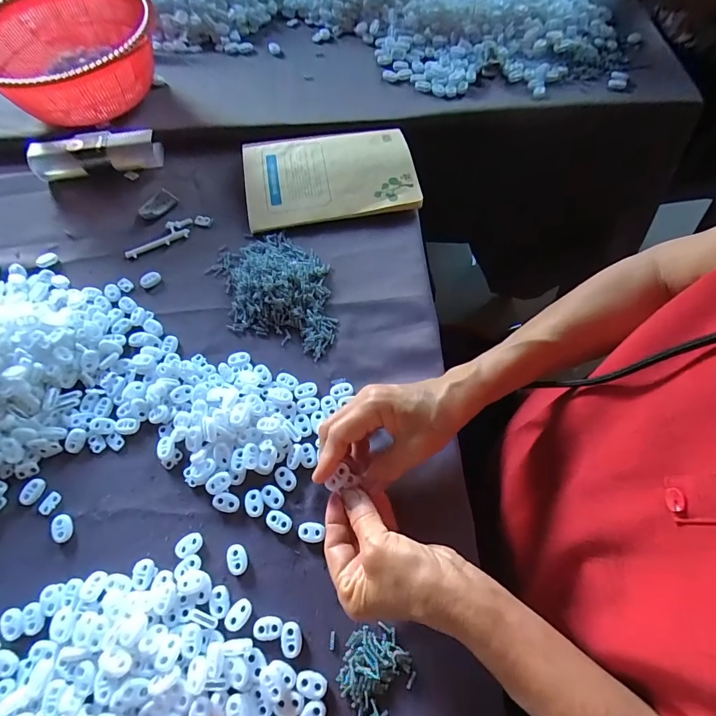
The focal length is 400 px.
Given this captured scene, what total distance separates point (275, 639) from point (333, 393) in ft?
0.67

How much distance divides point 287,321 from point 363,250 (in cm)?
12.9

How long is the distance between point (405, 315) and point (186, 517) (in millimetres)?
284

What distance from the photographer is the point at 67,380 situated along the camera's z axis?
401 mm

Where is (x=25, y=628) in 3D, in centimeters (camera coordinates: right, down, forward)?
(-26.1, 21.2, 31.7)

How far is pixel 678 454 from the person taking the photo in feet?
0.74

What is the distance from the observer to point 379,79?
1.968 feet

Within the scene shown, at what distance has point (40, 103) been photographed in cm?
52.0

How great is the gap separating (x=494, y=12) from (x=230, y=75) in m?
0.41

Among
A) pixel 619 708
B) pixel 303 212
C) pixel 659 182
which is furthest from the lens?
pixel 659 182

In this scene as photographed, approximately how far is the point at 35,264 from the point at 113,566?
14.34 inches

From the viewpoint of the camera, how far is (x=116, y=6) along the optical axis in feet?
1.91

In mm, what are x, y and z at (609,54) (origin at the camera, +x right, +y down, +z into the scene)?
(368, -445, 591)

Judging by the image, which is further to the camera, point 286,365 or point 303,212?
point 303,212

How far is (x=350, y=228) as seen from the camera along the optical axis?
1.600ft

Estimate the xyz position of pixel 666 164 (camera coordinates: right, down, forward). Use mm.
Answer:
(458, -288, 600)

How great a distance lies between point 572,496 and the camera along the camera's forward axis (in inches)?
11.41

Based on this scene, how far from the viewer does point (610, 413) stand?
282 millimetres

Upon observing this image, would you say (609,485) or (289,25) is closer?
(609,485)

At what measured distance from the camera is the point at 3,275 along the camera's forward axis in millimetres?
469

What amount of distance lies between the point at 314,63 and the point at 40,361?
559mm

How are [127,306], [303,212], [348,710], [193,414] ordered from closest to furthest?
[348,710] < [193,414] < [127,306] < [303,212]

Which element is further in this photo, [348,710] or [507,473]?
[507,473]
